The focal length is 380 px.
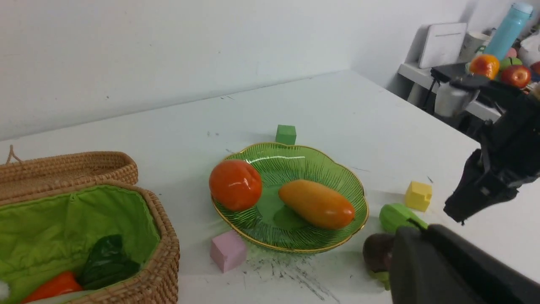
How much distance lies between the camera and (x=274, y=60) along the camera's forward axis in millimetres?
932

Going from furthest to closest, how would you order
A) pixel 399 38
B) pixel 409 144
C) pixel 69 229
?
pixel 399 38 → pixel 409 144 → pixel 69 229

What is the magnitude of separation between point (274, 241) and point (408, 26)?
95.1cm

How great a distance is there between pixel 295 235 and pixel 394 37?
34.46 inches

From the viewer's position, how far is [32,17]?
56.7cm

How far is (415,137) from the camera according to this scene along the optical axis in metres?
0.891

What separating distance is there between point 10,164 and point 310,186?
414 mm

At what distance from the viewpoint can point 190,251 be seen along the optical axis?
0.507 meters

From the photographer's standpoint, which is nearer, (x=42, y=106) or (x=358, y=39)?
(x=42, y=106)

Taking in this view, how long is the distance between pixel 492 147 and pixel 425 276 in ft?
1.116

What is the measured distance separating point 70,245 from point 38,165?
0.164 metres

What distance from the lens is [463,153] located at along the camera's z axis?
0.868 m

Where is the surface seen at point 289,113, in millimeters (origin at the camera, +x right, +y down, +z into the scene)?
(38, -98, 872)

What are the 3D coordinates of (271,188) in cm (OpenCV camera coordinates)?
(-0.1, 5.3, 61.8)

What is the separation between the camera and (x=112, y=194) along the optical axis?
0.428 metres

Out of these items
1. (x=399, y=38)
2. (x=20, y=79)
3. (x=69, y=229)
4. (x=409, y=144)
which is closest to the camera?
(x=69, y=229)

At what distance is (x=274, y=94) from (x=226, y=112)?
0.535ft

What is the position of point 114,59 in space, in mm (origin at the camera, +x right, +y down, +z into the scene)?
(-283, -173, 682)

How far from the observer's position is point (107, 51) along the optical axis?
666mm

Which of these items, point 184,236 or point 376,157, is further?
point 376,157

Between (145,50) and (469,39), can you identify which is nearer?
(145,50)

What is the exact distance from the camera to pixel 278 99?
919mm

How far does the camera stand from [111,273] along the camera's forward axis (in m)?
0.419
